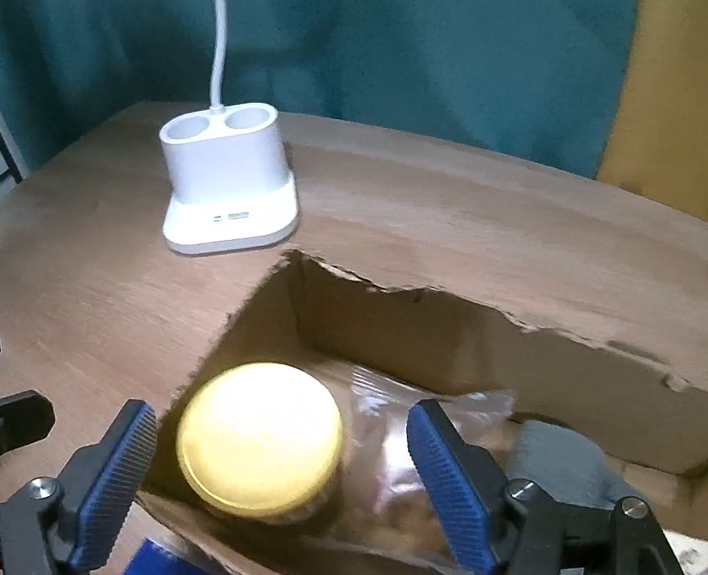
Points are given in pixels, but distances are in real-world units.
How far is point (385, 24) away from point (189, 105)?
288 millimetres

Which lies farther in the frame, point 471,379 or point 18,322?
point 18,322

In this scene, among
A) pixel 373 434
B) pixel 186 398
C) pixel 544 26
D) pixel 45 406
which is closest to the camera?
pixel 45 406

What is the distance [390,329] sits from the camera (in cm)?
19.0

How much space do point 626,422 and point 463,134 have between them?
1.036 feet

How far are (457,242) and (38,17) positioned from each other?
22.37 inches

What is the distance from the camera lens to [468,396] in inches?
6.65

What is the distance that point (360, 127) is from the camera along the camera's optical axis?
1.393 feet

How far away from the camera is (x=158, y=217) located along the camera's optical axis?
318 mm

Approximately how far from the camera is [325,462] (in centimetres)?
12.4

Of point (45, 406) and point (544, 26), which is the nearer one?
point (45, 406)

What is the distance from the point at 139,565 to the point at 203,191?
25.7 cm

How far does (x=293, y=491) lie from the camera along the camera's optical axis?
117 mm

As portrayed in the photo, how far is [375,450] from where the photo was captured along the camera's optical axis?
163 millimetres

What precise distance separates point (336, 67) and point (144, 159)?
8.81 inches

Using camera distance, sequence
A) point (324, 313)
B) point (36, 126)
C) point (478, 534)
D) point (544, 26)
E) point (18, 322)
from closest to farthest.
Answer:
point (478, 534) < point (324, 313) < point (18, 322) < point (544, 26) < point (36, 126)

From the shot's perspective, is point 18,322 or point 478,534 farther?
point 18,322

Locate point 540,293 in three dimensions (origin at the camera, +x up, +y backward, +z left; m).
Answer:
(-0.004, -0.265, -0.127)

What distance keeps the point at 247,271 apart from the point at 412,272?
111mm

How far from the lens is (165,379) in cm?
21.7

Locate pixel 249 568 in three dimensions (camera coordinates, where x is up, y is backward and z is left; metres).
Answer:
(-0.089, -0.107, 0.029)

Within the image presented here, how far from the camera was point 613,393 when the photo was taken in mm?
153

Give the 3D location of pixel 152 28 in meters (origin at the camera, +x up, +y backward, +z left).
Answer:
(0.322, -0.397, 0.231)
